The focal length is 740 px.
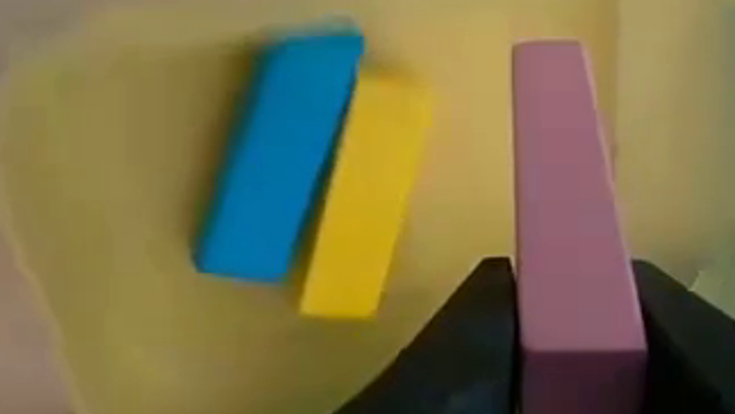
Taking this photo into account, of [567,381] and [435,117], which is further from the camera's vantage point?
[435,117]

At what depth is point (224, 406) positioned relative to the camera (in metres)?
0.251

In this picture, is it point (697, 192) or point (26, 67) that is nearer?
point (26, 67)

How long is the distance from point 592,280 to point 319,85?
126 mm

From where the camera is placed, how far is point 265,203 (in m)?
0.207

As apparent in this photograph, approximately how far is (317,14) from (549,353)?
0.150 m

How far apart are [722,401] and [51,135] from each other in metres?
0.181

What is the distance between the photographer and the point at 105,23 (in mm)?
193

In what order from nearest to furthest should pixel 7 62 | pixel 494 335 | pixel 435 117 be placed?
1. pixel 494 335
2. pixel 7 62
3. pixel 435 117

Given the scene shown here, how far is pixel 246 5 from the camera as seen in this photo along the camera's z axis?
0.201 m

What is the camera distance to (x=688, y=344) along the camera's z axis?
0.237 feet

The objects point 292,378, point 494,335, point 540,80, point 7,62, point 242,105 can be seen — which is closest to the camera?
point 494,335

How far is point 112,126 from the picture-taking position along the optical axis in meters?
0.205

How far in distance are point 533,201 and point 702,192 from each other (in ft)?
0.510

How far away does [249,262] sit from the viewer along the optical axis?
0.701 feet

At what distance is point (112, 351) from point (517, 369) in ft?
0.588

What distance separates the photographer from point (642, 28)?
242 mm

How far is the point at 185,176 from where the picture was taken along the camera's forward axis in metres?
0.217

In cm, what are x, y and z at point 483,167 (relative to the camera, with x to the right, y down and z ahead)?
(3.9, -1.3, 24.7)

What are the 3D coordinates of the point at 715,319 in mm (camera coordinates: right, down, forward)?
(38, 13, 77)

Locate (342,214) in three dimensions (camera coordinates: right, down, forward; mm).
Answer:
(-6, 2, 215)

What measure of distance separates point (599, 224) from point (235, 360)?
17.5 cm
